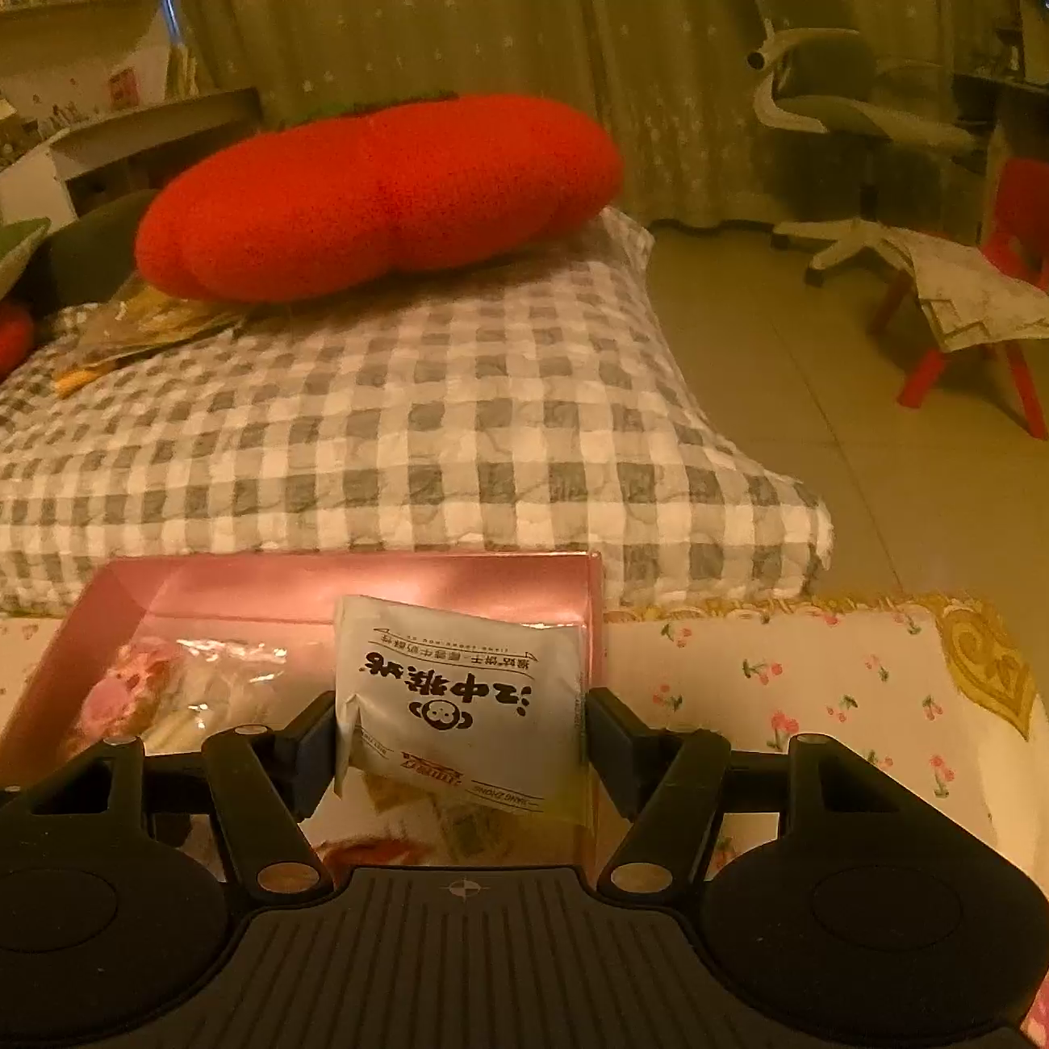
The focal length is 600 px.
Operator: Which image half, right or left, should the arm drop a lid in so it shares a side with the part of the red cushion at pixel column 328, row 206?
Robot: left
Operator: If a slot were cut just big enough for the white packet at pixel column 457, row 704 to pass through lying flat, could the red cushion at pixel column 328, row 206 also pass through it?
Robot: no
